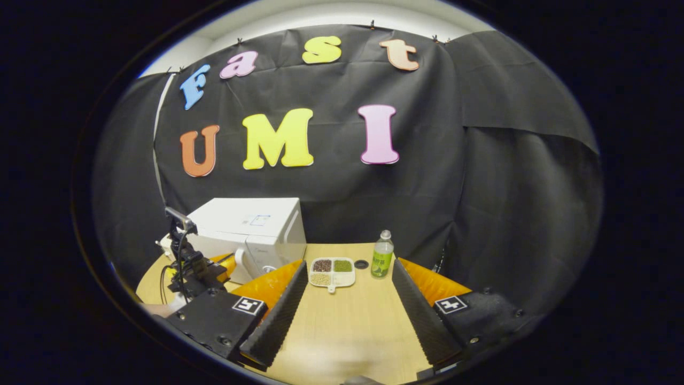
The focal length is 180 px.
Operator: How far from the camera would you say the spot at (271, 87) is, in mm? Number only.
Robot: 624
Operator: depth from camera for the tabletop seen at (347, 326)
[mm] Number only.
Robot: 331
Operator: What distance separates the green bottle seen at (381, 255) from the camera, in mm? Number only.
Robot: 464
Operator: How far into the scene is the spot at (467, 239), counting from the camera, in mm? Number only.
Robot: 676
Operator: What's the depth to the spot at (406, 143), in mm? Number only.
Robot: 707
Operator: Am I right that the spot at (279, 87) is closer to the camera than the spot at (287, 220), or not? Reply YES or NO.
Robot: NO.
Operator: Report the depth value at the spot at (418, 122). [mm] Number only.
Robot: 671
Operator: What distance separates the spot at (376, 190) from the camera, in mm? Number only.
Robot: 780
